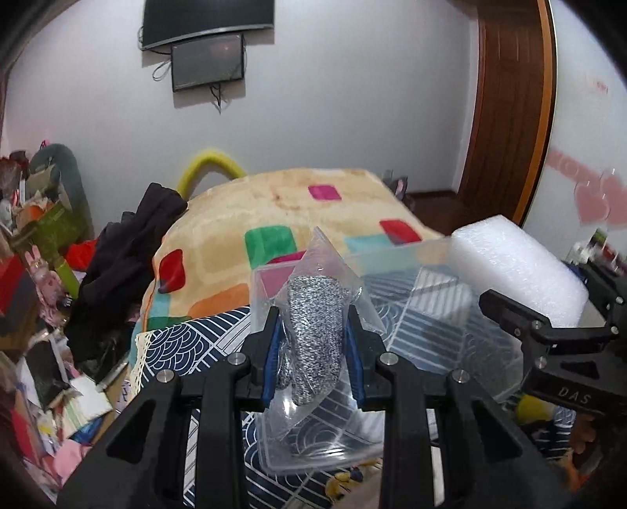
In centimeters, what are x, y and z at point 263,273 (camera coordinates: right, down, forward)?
(-4.3, 1.8, 20.1)

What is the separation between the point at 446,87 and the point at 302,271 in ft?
7.061

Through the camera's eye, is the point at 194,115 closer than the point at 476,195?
Yes

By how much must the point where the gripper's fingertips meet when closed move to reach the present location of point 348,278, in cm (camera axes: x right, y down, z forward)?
(2.0, -2.0, 0.5)

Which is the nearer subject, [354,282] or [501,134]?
[354,282]

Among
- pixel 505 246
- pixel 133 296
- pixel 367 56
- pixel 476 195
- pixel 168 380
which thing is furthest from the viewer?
pixel 476 195

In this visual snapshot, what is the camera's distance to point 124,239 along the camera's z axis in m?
0.580

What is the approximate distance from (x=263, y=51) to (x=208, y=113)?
479mm

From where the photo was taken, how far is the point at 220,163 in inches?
50.74

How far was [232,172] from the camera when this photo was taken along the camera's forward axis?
1.344m

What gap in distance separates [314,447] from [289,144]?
4.925ft

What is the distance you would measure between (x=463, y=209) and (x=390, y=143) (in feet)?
3.206

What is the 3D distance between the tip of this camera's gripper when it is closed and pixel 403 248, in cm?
12.3

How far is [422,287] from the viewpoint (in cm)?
26.2

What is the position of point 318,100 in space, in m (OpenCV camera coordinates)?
(0.028, -0.931, 1.266)

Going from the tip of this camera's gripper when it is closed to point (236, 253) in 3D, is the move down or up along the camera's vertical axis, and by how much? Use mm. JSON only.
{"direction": "up", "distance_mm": 34}

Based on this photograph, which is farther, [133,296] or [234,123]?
[234,123]

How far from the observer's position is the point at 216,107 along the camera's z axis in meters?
1.096

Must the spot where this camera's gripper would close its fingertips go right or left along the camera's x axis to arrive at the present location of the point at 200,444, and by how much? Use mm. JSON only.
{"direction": "left", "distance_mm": 28}

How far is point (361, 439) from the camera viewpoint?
0.505 ft

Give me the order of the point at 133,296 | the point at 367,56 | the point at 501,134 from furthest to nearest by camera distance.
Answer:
the point at 501,134, the point at 367,56, the point at 133,296

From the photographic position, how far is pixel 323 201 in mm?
674

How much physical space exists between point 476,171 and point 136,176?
2.637 meters

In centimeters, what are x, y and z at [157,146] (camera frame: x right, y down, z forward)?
(-91.3, -62.0, 108.9)

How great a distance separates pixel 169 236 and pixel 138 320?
22.2 cm

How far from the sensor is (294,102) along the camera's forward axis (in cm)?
123.0

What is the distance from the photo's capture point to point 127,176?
1099 millimetres
